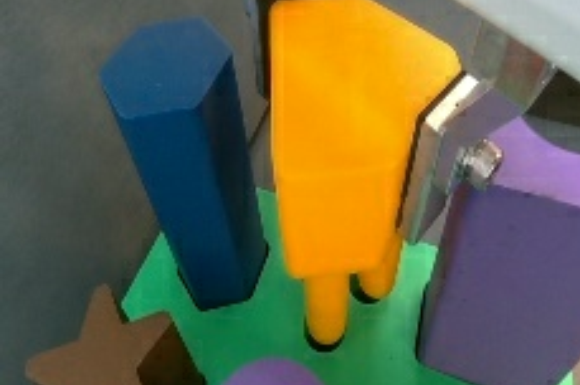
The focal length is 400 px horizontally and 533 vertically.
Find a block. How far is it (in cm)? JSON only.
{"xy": [173, 89], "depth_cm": 14.2}
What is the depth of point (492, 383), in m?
0.183
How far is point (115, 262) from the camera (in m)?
0.247
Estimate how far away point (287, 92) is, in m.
0.123
